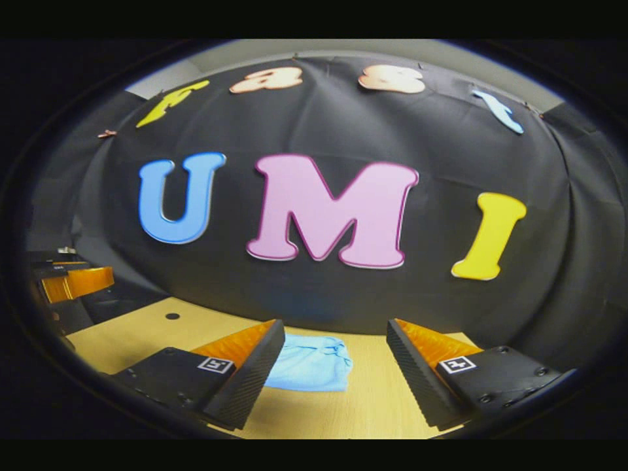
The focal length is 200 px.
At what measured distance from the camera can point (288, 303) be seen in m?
0.526

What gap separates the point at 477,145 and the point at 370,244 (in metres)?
0.463

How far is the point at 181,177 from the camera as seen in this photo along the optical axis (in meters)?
0.468

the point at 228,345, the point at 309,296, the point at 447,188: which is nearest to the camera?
the point at 228,345

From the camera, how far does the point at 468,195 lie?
37.7cm

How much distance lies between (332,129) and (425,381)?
49.3 centimetres

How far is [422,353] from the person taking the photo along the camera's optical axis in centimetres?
7.6

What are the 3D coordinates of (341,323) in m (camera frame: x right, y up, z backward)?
(0.077, -0.291, -0.524)

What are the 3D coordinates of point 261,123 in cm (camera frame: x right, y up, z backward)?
(-14.5, 33.4, -41.5)

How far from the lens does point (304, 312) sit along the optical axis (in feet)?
1.731

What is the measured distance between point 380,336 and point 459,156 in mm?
650

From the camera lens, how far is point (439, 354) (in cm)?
7.0

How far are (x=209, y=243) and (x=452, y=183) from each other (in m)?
0.679

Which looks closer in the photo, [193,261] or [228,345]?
[228,345]

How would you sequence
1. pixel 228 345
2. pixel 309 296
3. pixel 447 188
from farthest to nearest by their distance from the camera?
pixel 309 296 > pixel 447 188 > pixel 228 345

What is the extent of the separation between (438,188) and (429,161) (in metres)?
0.080

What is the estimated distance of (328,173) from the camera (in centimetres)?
42.1

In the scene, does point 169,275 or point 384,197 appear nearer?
point 384,197

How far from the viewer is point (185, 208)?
0.495 meters

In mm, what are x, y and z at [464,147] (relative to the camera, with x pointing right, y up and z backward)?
(382, 282, -343)

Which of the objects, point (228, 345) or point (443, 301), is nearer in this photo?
point (228, 345)

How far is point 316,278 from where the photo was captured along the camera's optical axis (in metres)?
0.489

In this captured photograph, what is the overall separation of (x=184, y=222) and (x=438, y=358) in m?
0.654
